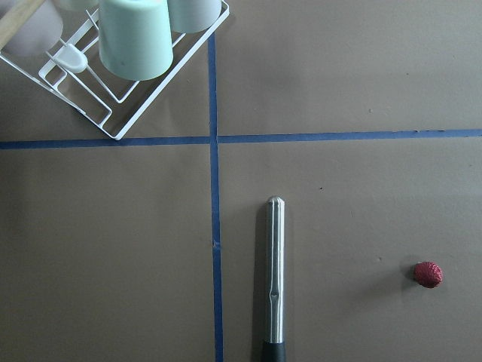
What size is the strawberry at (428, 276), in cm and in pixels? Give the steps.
Real span ≈ 3.1 cm
Edges: (428, 262), (428, 288)
Span in the image = 288 - 262 = 26 px
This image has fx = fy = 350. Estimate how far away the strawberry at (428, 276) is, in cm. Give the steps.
Depth = focal length × real span / span in the image = 350 × 3.1 / 26 = 41.7 cm
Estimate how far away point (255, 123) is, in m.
0.453
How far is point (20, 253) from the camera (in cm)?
43.3
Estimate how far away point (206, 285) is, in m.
0.435
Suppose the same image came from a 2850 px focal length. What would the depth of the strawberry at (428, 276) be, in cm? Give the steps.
Depth = focal length × real span / span in the image = 2850 × 3.1 / 26 = 339.8 cm
